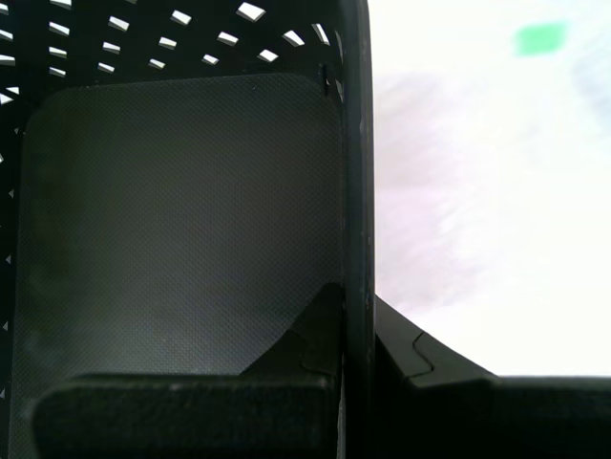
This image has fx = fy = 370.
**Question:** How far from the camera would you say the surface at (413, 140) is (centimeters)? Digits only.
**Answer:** 25

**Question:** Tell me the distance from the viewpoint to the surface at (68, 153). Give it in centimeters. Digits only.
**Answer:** 18

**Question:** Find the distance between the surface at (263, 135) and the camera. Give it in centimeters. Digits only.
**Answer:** 16

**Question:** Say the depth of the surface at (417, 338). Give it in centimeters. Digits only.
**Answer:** 7

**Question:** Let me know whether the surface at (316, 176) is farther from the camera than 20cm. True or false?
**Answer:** false

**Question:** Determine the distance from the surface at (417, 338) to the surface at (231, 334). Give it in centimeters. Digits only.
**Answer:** 11

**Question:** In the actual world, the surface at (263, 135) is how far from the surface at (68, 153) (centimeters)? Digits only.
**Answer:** 10

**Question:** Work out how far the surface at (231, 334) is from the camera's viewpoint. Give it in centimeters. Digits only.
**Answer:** 16

